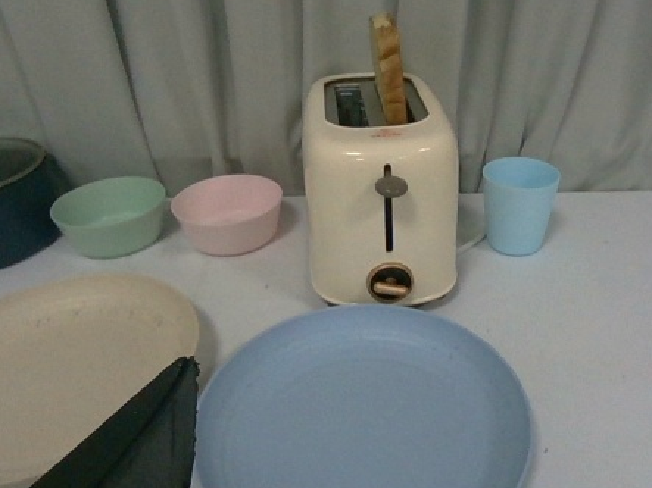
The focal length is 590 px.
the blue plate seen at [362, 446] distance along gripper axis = 19.4 cm.
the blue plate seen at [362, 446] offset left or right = 1.1 cm left.
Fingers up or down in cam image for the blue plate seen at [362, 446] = Down.
